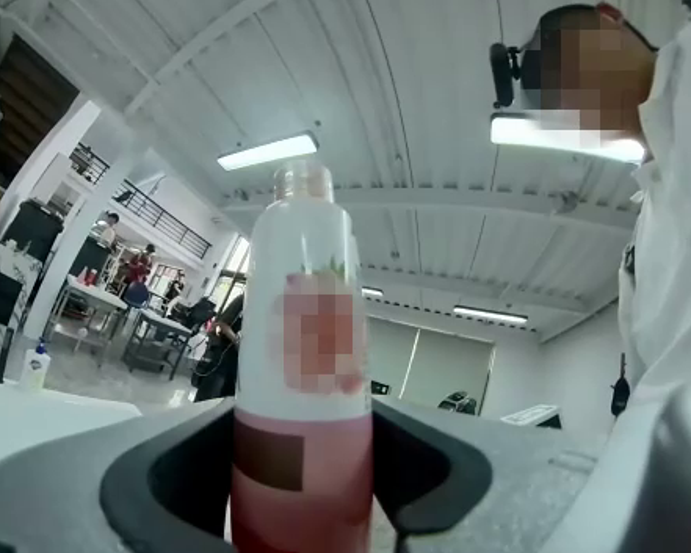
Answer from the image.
Prompt: The point at x=226, y=251 is further than the point at x=431, y=238 by how much?
(1) 102 centimetres (2) 724 centimetres (3) 377 centimetres (4) 196 centimetres
Response: 4

Prompt: Does the point at x=149, y=227 fall at a range of less than 900 centimetres from the camera?
(1) Yes (2) No
Response: 1

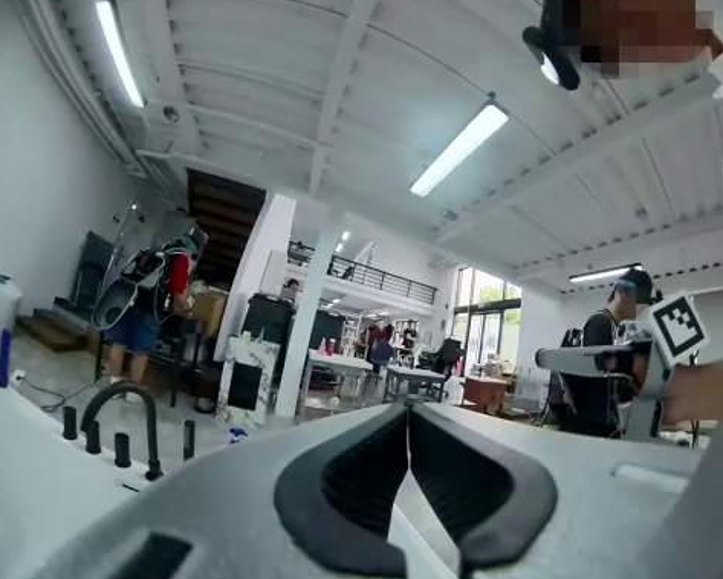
Prompt: The point at x=385, y=187 is further than the point at x=242, y=399 by how much?
(1) 70 centimetres (2) 554 centimetres (3) 139 centimetres (4) 278 centimetres
Response: 1

Prompt: Does the point at x=272, y=199 fall at a range of less than 700 centimetres from the camera?
(1) No (2) Yes
Response: 2

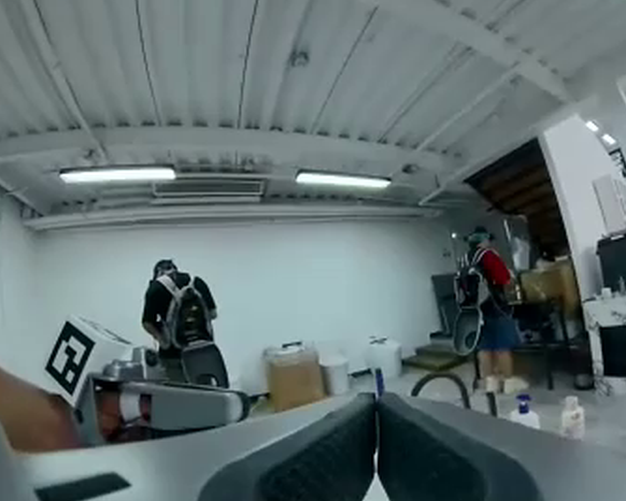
Prompt: The point at x=456, y=214 is further than the point at x=550, y=268 by how much?
(1) 177 centimetres (2) 269 centimetres (3) 116 centimetres (4) 409 centimetres
Response: 2

Prompt: Does the point at x=494, y=143 fall at a range of less than 550 centimetres from the camera?
(1) Yes (2) No
Response: 1

